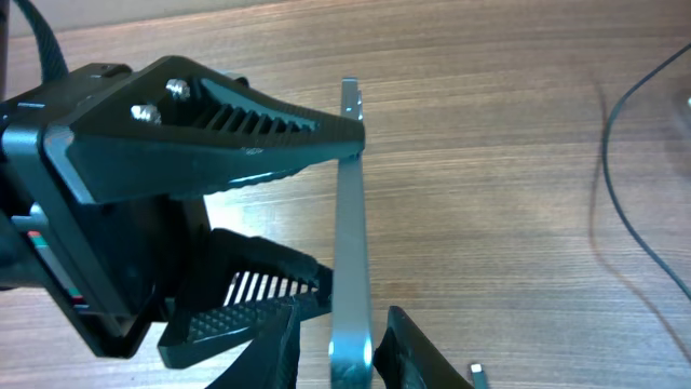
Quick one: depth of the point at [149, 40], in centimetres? 49.3 centimetres
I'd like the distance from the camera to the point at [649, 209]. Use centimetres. 34.9 centimetres
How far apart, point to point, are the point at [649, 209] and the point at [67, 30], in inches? 30.8 inches
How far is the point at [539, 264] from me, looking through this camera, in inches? 13.7 inches
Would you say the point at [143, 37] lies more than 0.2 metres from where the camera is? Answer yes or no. yes
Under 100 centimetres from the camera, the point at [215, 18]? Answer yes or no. yes
